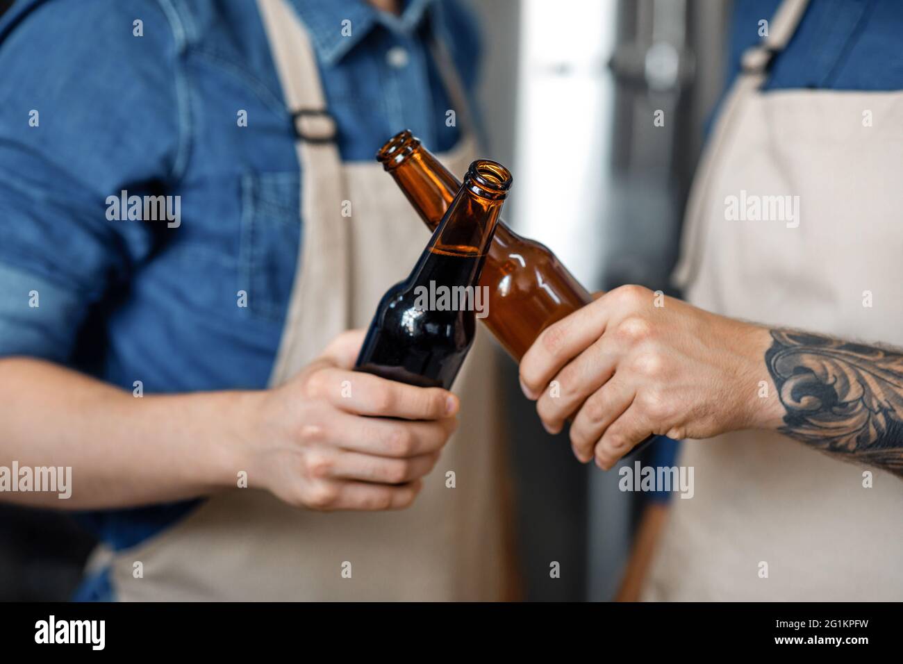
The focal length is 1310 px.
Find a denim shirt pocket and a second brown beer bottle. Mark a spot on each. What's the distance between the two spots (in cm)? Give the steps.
Denim shirt pocket: pixel (269, 240), depth: about 95.2 cm
Second brown beer bottle: pixel (440, 291), depth: about 75.1 cm
Offset in the image plane: about 13.3 cm
Depth offset = 95.2 - 75.1 = 20.1 cm
Total distance = sqrt(offset in the image plane^2 + depth offset^2) = sqrt(13.3^2 + 20.1^2) = 24.1 cm
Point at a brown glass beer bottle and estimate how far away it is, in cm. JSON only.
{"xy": [506, 261], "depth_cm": 80.9}
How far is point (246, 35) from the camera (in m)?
0.96
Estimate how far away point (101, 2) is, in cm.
89.9
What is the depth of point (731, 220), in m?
0.97
